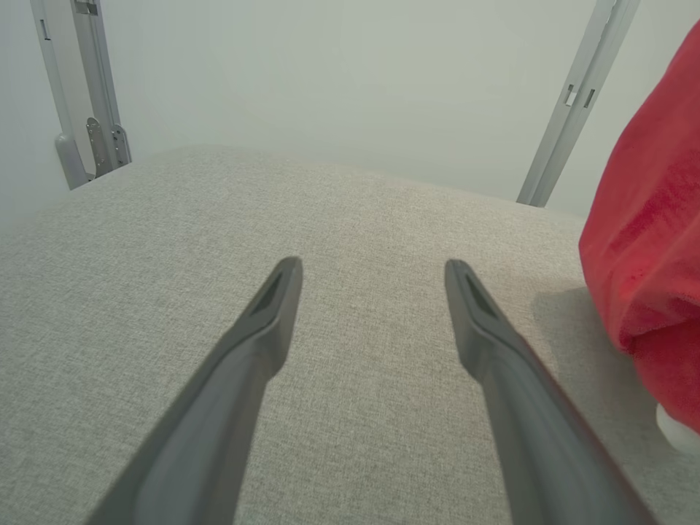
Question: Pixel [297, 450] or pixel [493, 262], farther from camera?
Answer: Pixel [493, 262]

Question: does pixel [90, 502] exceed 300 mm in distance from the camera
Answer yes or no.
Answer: No

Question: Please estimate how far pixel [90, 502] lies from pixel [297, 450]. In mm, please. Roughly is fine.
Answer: Around 97 mm

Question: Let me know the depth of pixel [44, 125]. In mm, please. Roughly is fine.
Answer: Around 710 mm

